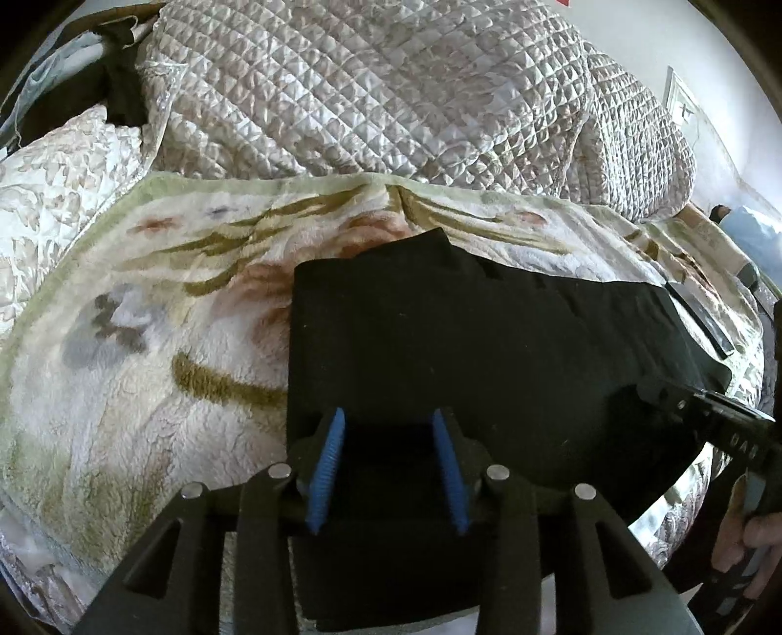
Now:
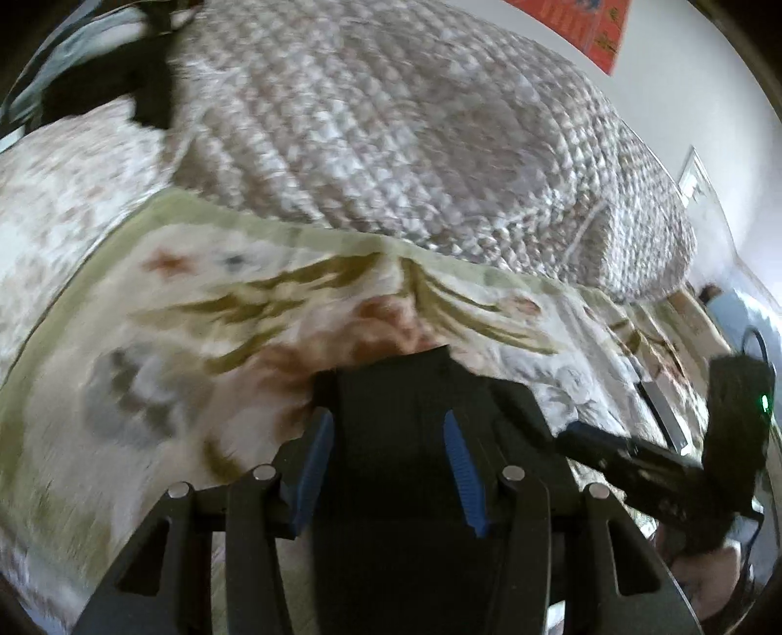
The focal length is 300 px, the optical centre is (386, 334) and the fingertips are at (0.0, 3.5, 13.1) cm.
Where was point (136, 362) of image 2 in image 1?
[117, 300]
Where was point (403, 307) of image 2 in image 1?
[393, 217]
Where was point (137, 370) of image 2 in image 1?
[117, 305]
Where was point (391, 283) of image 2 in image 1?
[379, 201]
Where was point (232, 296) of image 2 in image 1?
[216, 234]
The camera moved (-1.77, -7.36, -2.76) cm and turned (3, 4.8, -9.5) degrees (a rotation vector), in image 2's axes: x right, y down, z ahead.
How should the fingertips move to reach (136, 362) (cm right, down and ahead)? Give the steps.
Match in image 1: (117, 300)
Lens distortion: too large to triangulate
Estimated depth ≈ 16.8 cm
Right of the camera ≈ -19.0 cm
Down from the camera ≈ 2.1 cm
From the fingertips = (right, down, depth) - fingertips = (-19.0, 2.1, 16.8) - (0.0, 3.5, 13.1) = (-19.0, -1.4, 3.7) cm
Between the fingers? no
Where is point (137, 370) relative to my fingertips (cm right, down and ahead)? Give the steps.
Match in image 1: (117, 305)
Lens distortion: too large to triangulate
Estimated depth ≈ 16.5 cm
Right of the camera ≈ -18.5 cm
Down from the camera ≈ 2.6 cm
From the fingertips = (right, down, depth) - fingertips = (-18.5, 2.6, 16.5) - (0.0, 3.5, 13.1) = (-18.5, -0.9, 3.4) cm
Between the fingers? no
